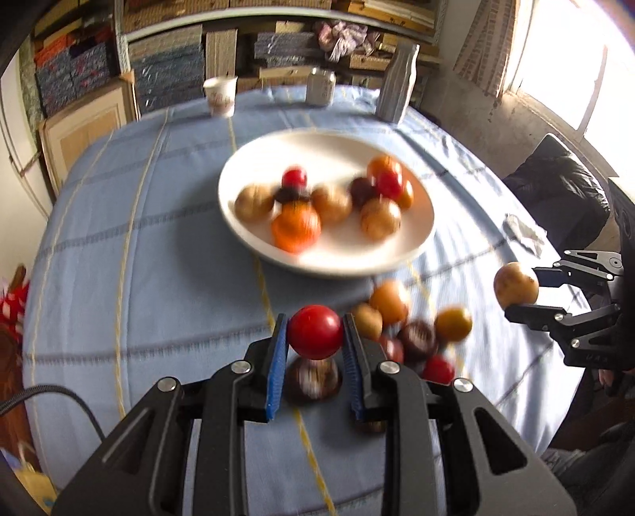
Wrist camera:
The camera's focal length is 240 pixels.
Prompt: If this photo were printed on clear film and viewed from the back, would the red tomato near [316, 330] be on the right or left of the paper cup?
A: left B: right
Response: A: left

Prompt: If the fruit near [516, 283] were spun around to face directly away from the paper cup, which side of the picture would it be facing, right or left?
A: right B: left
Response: A: right

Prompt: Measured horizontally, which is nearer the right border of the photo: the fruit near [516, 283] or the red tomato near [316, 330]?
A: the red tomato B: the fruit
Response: B: the fruit

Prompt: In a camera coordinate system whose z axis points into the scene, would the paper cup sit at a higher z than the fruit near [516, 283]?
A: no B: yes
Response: B: yes

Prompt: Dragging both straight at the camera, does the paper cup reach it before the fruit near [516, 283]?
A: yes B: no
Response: B: no

